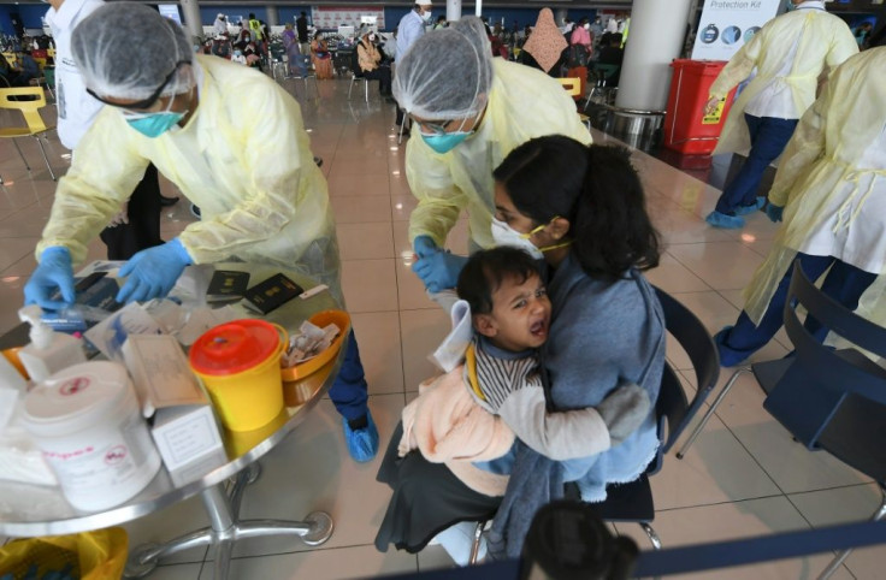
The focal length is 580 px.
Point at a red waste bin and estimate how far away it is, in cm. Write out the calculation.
Position in the image: (692, 107)
Opposite edges: (690, 153), (697, 60)
Size in pixels = √((697 − 690)² + (153 − 60)²) = 93 px
Physical size ≈ 73.2 cm
Distance = focal length × physical size / size in pixels = 580 × 73.2 / 93 = 456.5 cm
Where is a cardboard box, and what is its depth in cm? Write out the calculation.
Position in the image: (172, 401)
Opposite edges: (142, 335), (200, 462)
Size in pixels = √((200 − 142)² + (462 − 335)²) = 140 px
Physical size ≈ 20.5 cm
Distance = focal length × physical size / size in pixels = 580 × 20.5 / 140 = 84.9 cm
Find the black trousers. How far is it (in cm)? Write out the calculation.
Position in the image: (137, 220)
Opposite edges: (119, 259), (155, 167)
Size in pixels = √((155 − 119)² + (259 − 167)²) = 99 px
Physical size ≈ 36.0 cm
Distance = focal length × physical size / size in pixels = 580 × 36.0 / 99 = 210.9 cm
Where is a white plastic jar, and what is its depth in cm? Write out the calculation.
Position in the image: (92, 435)
Opposite edges: (63, 371), (123, 501)
Size in pixels = √((123 − 63)² + (501 − 371)²) = 143 px
Physical size ≈ 18.5 cm
Distance = focal length × physical size / size in pixels = 580 × 18.5 / 143 = 75.0 cm
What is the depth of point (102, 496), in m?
0.783
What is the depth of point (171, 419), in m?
0.823
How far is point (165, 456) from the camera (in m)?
0.846
